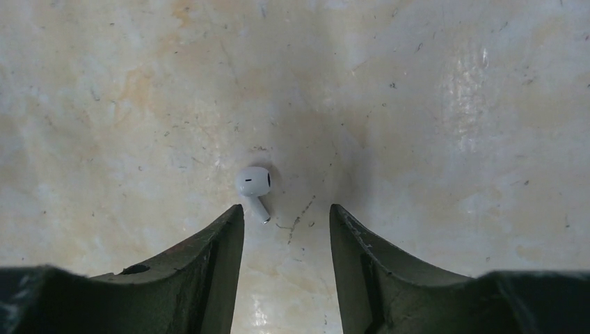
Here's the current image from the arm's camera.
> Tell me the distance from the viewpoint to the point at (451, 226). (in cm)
14.2 cm
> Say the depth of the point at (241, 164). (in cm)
15.8 cm
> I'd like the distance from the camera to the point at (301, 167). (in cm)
15.1 cm
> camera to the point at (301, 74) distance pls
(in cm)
13.9 cm
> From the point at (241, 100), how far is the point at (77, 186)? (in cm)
12.6 cm
